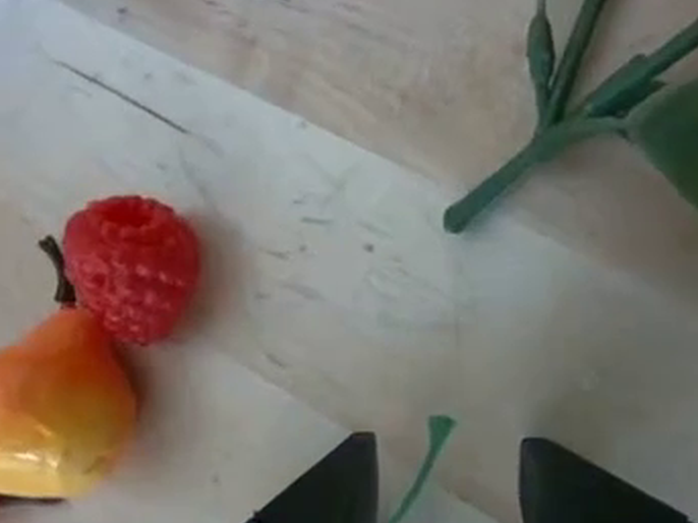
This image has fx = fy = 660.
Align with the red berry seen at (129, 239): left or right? left
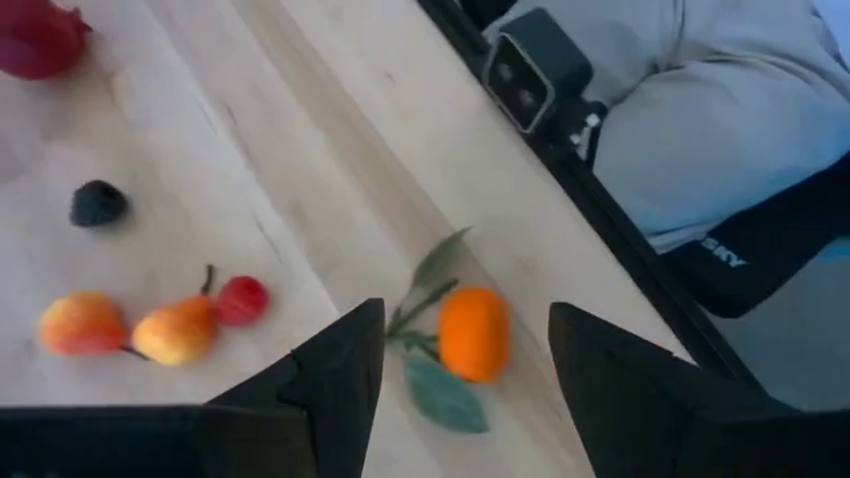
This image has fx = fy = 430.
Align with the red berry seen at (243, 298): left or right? left
